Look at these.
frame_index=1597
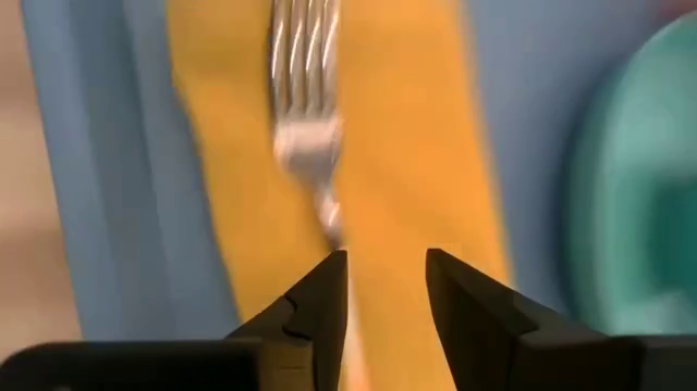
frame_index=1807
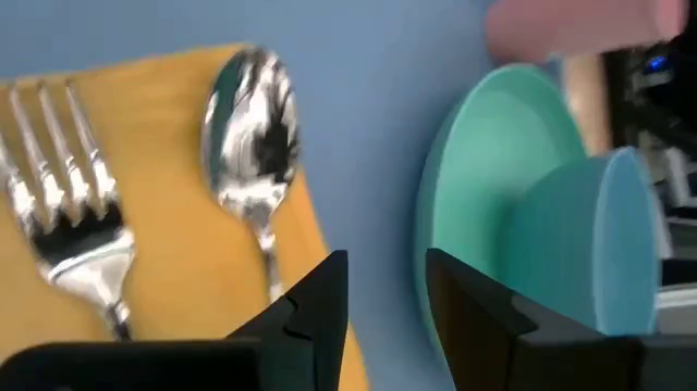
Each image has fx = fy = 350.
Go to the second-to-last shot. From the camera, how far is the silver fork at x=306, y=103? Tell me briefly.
Roughly 0.136 meters.

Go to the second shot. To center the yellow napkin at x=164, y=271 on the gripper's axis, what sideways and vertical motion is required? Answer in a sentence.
Move 0.083 meters left and 0.019 meters down.

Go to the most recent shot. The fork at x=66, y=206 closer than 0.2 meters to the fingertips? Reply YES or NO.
YES

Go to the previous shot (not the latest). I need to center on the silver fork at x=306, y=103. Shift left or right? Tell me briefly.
My answer: left.

